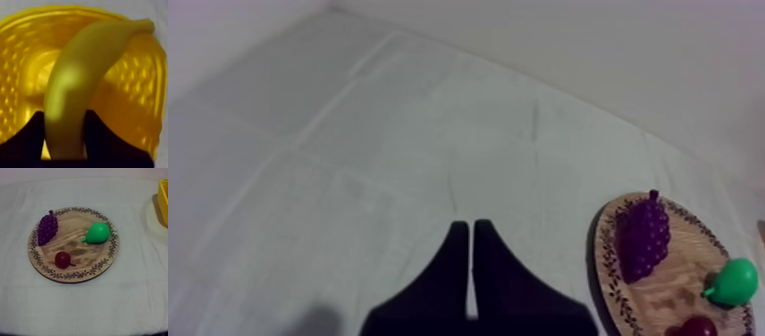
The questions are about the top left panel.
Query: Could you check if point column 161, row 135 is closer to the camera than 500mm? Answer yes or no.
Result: yes
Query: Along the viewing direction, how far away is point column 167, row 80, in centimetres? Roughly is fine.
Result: 25cm or so.
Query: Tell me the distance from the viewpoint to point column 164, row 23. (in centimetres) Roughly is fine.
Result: I'd say 25cm.
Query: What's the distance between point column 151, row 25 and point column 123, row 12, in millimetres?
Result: About 48mm, straight-line.
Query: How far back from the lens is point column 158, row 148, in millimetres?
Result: It's 249mm away.
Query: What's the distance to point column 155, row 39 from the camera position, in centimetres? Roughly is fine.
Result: Approximately 25cm.
